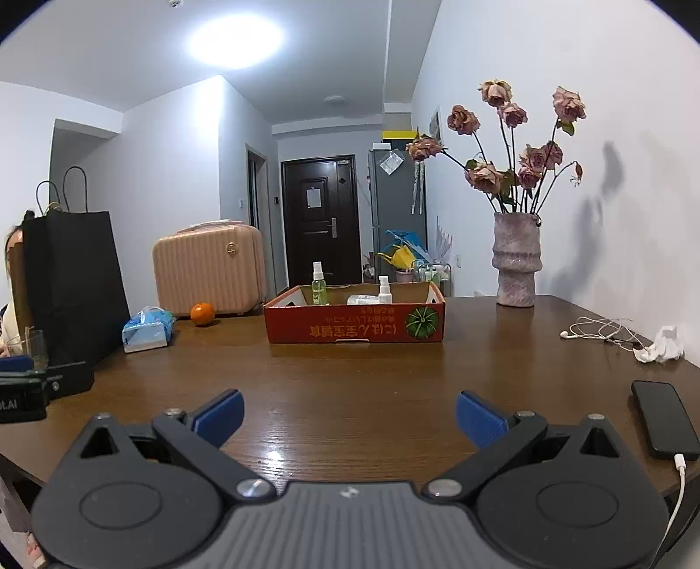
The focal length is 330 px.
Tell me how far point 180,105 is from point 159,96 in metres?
0.374

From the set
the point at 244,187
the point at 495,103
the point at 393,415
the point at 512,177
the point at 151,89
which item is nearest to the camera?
the point at 393,415

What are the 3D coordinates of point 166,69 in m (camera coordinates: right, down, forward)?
(-1.751, -2.323, 2.062)

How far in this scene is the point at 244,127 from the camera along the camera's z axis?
3283 millimetres

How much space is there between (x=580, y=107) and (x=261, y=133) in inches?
172.01

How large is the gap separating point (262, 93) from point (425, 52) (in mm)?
1980

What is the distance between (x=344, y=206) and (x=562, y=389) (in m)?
4.866

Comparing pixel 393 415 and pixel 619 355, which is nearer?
pixel 393 415

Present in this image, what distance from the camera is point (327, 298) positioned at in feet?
2.525

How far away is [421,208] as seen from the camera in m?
3.178

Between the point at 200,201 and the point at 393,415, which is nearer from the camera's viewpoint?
the point at 393,415

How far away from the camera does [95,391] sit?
402mm

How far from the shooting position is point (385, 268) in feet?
11.046

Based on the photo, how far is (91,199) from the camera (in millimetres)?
2774

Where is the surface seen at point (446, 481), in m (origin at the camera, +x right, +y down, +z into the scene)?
(0.021, 0.037, 0.063)

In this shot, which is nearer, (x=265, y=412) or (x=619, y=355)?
(x=265, y=412)

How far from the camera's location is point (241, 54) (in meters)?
2.168

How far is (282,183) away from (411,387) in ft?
16.541

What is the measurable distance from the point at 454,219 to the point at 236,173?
2389 millimetres

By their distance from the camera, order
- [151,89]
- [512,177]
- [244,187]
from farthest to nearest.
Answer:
[244,187] → [151,89] → [512,177]

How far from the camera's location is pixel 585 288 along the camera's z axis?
71.4cm

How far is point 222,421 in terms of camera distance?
117 millimetres

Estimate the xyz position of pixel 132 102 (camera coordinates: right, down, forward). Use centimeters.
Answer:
(-242.1, -234.4, 242.2)
